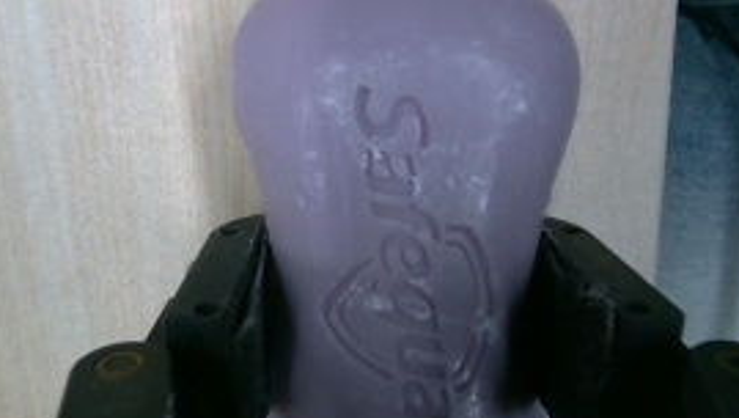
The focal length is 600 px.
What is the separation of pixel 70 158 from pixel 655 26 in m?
0.108

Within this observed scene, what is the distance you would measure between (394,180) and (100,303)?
0.069 meters

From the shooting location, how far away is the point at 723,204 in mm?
177

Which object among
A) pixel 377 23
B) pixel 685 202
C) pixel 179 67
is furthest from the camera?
pixel 685 202

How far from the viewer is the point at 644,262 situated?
0.392 feet

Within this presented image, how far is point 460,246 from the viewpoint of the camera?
0.245ft

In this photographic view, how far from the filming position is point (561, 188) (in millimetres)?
115

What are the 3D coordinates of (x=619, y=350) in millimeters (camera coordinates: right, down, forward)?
(29, 16, 70)

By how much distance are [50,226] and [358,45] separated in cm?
7.2

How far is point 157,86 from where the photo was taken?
104 millimetres

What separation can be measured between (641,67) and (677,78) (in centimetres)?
9.3

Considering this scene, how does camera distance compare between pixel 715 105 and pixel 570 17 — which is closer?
pixel 570 17

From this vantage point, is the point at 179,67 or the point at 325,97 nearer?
the point at 325,97

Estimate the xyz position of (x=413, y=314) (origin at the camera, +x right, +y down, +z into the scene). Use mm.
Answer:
(6, 14, 77)

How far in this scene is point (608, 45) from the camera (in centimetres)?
11.0

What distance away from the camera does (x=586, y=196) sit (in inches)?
4.54

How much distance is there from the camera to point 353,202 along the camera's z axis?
0.242ft

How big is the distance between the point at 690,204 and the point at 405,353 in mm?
137

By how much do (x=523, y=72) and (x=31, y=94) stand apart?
8.3 centimetres

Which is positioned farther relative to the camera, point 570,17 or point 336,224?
point 570,17

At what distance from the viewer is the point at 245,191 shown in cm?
10.9

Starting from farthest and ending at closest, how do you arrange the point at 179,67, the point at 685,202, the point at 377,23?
the point at 685,202
the point at 179,67
the point at 377,23

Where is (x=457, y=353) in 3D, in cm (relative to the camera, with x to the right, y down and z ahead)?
(1.1, 1.9, 7.8)
